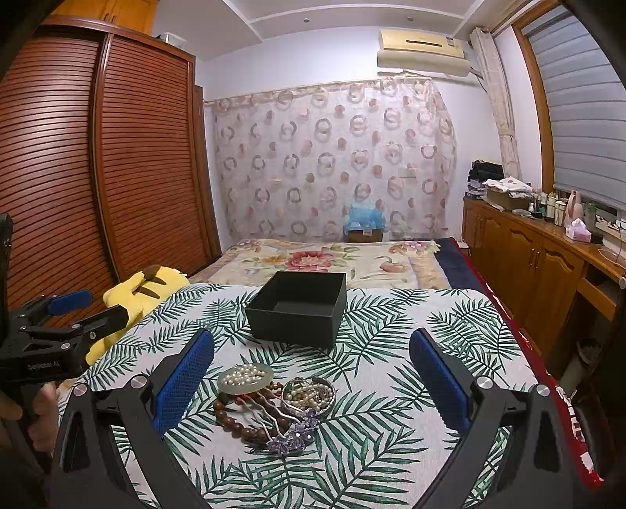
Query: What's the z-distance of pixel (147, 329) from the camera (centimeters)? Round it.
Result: 38 centimeters
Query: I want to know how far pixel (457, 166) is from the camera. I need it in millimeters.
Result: 1813 millimeters
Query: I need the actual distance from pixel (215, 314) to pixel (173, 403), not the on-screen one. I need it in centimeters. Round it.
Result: 38 centimeters
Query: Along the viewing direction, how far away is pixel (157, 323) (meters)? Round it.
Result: 0.40 meters
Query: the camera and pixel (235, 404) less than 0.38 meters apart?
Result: Yes
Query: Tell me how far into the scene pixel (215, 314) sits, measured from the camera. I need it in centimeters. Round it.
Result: 42 centimeters
